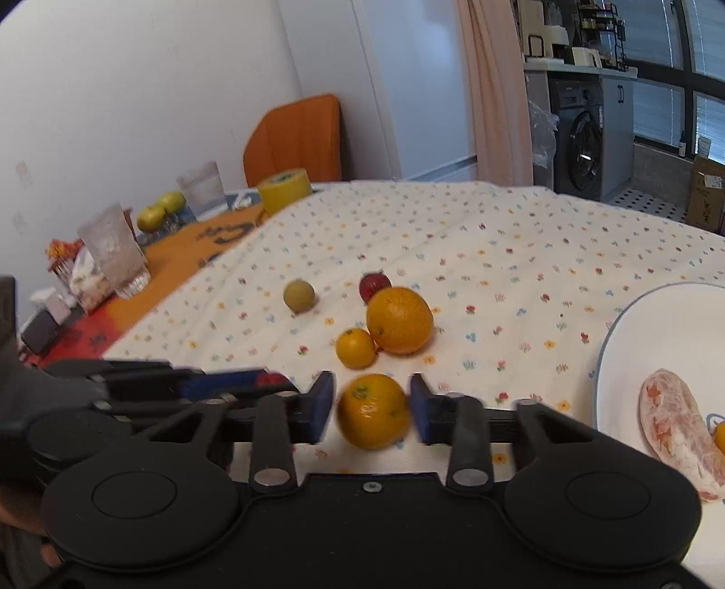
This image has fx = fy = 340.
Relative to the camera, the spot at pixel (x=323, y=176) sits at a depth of 968 millimetres.
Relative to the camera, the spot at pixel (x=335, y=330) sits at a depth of 250 millimetres.
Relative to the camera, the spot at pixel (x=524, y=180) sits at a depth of 1101 millimetres.
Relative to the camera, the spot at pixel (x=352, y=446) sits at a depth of 171 millimetres.
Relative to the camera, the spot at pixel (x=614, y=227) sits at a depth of 284 millimetres.
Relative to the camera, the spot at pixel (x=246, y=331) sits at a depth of 271 millimetres.
